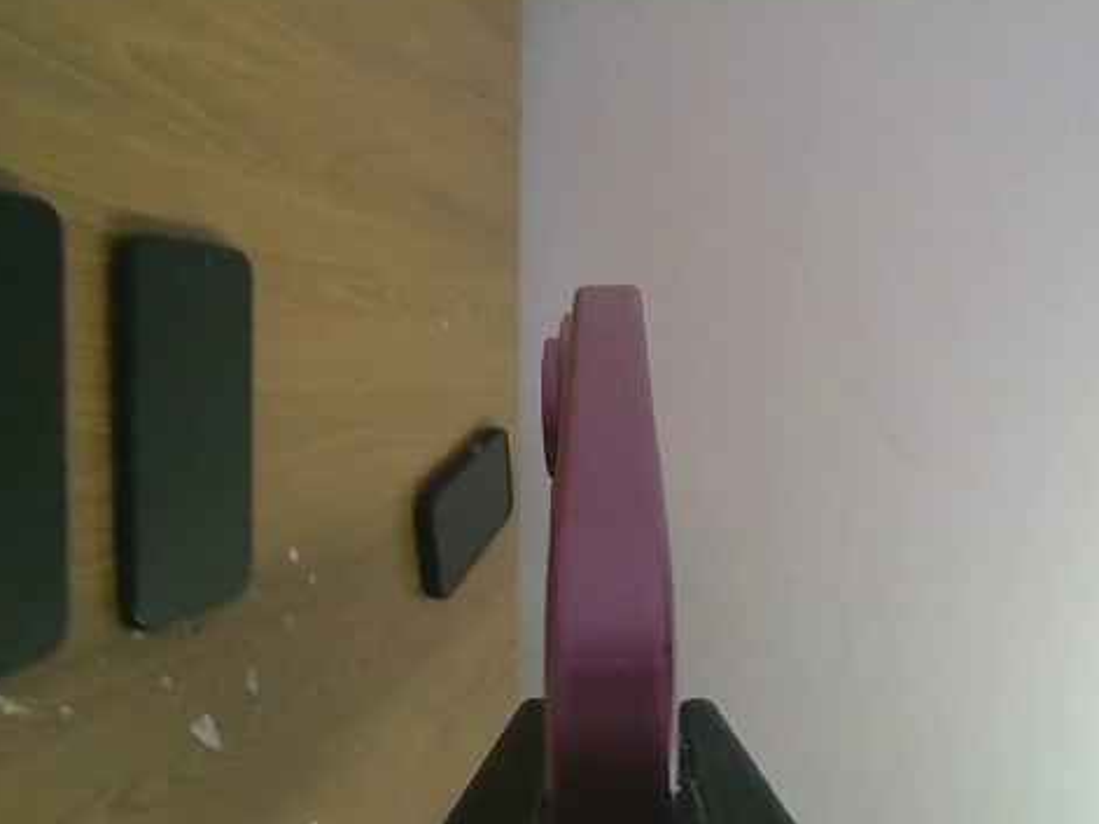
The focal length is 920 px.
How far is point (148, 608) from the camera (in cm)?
33.3
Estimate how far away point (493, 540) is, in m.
0.723
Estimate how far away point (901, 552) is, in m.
0.778
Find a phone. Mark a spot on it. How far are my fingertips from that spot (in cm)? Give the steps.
Where the fingertips would meet: at (619, 753), depth ≈ 9.5 cm
Phone: at (183, 292), depth ≈ 34.3 cm
Ahead = object depth - fingertip depth = 34.3 - 9.5 = 24.8 cm
Right of the fingertips ≈ -16.3 cm
Down from the fingertips ≈ -8.4 cm
Total distance = sqrt(ahead^2 + right^2 + down^2) = sqrt(24.8^2 + (-16.3)^2 + (-8.4)^2) = 30.8 cm
